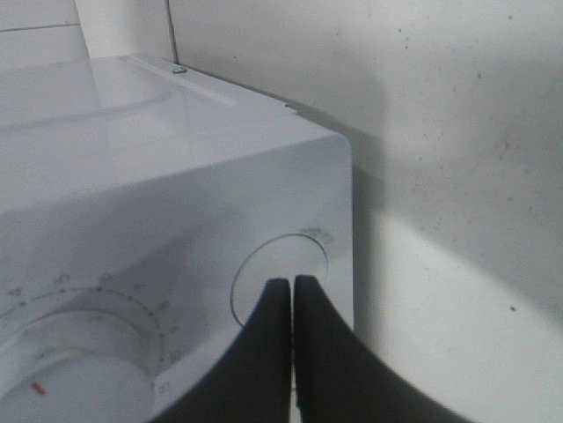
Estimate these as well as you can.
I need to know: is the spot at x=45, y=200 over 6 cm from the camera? yep
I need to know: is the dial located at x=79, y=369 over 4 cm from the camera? yep
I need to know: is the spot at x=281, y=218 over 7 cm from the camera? yep
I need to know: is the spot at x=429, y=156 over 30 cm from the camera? nope
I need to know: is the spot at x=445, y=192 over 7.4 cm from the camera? yep
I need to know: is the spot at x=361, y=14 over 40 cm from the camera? nope
